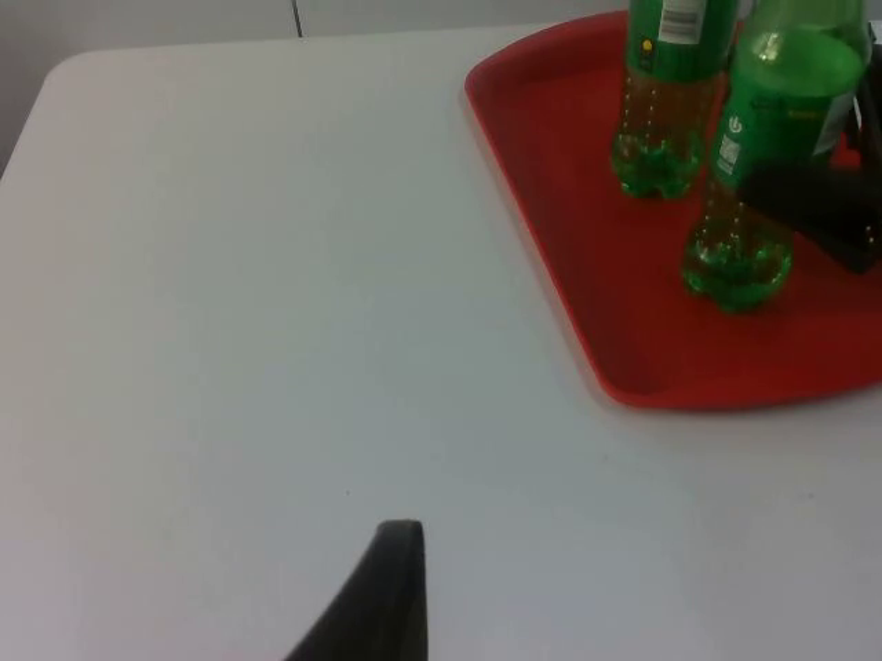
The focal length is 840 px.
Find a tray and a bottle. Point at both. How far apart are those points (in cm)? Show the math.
Tray: at (663, 350), depth: about 49.9 cm
Bottle: at (678, 37), depth: about 49.0 cm
Offset across the image: about 18.0 cm
Depth offset = 49.9 - 49.0 = 0.9 cm
Straight-line distance = sqrt(offset across the image^2 + depth offset^2) = sqrt(18.0^2 + 0.9^2) = 18.0 cm
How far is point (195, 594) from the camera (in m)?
0.413
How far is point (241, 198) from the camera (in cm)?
60.3
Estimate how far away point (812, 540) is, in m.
0.420
